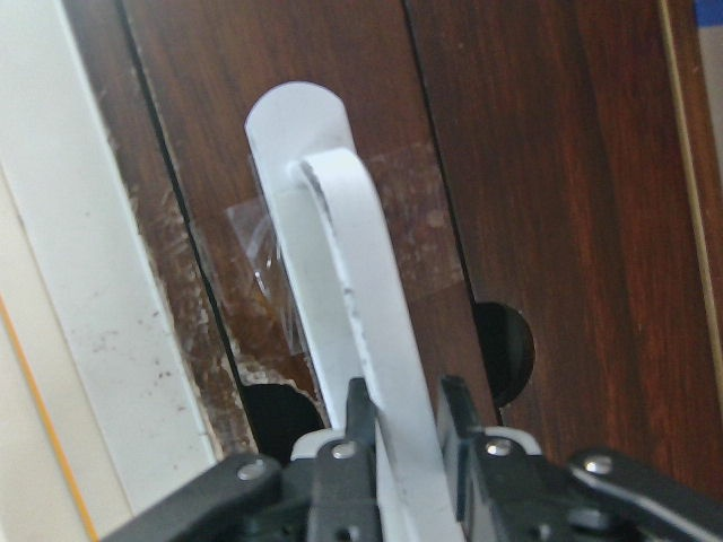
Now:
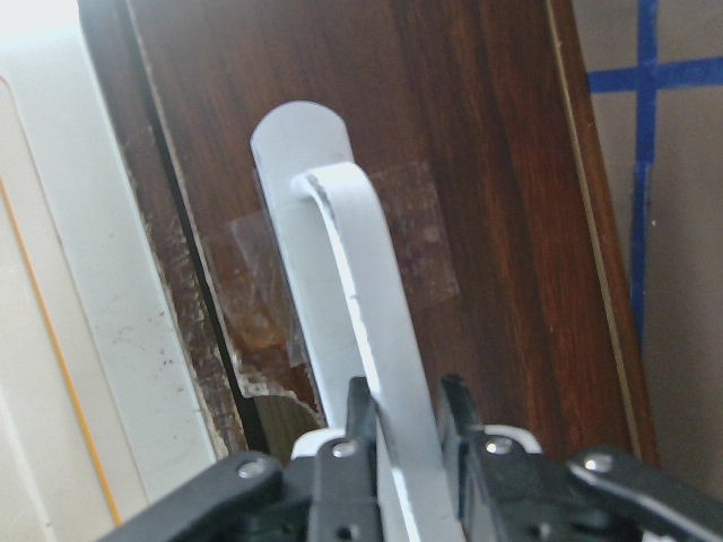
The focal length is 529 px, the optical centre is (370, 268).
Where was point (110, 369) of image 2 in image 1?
[91, 385]
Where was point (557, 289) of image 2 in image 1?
[648, 278]
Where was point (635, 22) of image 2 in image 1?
out of view
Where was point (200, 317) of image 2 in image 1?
[203, 320]
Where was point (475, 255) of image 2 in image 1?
[549, 236]
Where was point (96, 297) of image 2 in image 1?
[71, 294]
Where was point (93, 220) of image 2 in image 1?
[62, 195]
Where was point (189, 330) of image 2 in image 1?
[189, 335]
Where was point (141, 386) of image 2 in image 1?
[132, 405]
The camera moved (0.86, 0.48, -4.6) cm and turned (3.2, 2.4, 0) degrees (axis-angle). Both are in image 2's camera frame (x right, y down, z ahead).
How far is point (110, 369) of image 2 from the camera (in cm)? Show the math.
Same point in image 1: (91, 385)
Lens distortion: small
Corrected for the turn = (91, 385) rotated by (-3.2, -2.4, 0) degrees = (58, 420)
Disparity in x = 58 - 110 = -52 px
Pixels from centre = 58 - 370 = -312 px
Depth = (focal length * move right - pixels from centre * move ahead) / disparity = (529 * 0.86 - (-312) * (-4.6)) / (-52) = (454.94 - 1435.2) / (-52) = -980.26 / (-52) = 18.9 cm
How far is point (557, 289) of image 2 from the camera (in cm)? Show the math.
Same point in image 1: (648, 278)
Lens distortion: small
Corrected for the turn = (648, 278) rotated by (-3.2, -2.4, 0) degrees = (621, 307)
Disparity in x = 621 - 557 = 64 px
Pixels from centre = 621 - 370 = 251 px
Depth = (focal length * move right - pixels from centre * move ahead) / disparity = (529 * 0.86 - 251 * (-4.6)) / 64 = (454.94 - (-1154.6)) / 64 = 1609.54 / 64 = 25.1 cm
